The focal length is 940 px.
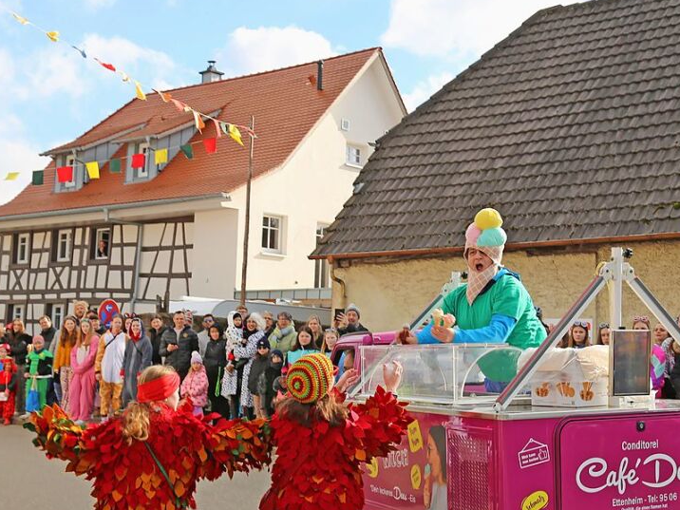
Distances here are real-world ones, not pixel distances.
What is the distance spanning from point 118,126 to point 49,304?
7326mm

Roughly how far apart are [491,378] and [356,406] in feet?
2.91

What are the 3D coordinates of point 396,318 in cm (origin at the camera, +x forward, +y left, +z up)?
(1701, -102, -115)

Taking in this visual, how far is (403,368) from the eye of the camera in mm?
5524

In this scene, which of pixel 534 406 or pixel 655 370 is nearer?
pixel 534 406

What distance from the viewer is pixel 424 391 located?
526 cm

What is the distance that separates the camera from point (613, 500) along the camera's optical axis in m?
4.56

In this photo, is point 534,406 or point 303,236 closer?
point 534,406

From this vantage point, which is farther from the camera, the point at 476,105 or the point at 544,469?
the point at 476,105

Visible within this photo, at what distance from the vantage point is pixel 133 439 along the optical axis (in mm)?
4409

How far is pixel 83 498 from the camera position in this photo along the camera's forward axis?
9.55 meters

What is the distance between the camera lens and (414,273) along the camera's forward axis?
16.8 m

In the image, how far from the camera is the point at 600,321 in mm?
14325

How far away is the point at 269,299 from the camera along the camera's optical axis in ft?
85.8

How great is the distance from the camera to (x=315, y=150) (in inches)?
1174

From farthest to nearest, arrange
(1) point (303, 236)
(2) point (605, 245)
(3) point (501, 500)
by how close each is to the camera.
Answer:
(1) point (303, 236), (2) point (605, 245), (3) point (501, 500)

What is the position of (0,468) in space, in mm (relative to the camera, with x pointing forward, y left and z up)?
(11633, 4213, -2651)

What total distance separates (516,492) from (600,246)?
10765mm

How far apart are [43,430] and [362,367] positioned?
2.37 meters

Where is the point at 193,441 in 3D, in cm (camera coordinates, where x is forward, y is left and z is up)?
(451, 71, -89)

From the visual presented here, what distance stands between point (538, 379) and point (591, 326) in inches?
328

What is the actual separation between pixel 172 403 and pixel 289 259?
2427cm

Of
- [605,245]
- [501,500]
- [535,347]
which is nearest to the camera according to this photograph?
[501,500]
